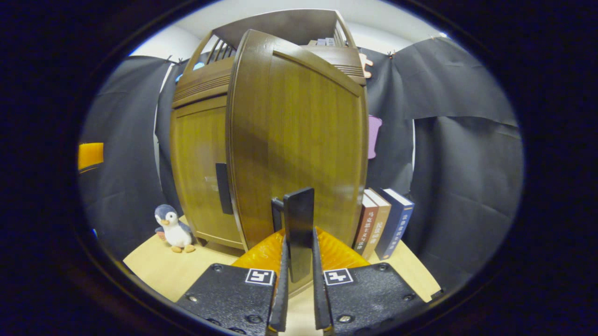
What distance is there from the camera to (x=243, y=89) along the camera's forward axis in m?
0.116

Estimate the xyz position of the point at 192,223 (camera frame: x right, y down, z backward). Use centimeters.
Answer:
(-39.4, 21.9, -41.6)

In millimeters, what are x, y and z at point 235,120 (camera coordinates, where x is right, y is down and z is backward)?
(-59, -53, -121)

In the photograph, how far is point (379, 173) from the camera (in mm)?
992

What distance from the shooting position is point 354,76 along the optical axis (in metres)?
0.267

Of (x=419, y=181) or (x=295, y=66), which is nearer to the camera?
(x=295, y=66)

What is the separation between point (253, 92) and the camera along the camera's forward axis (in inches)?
4.94

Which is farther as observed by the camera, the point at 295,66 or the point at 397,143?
the point at 397,143

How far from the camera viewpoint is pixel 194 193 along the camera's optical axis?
0.373 meters

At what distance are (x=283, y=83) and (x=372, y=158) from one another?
0.979 m

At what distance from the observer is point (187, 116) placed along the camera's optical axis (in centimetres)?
31.3

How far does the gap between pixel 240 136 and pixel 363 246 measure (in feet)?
1.767

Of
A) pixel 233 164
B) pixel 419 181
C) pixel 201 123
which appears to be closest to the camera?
pixel 233 164

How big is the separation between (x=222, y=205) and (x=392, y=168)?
43.33 inches

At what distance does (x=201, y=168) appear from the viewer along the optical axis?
1.144ft

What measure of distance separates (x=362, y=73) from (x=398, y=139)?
876 mm

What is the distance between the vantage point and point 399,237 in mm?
409

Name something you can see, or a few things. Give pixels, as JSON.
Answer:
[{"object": "light wooden floor", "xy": [153, 266]}, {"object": "plush penguin", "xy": [172, 228]}]
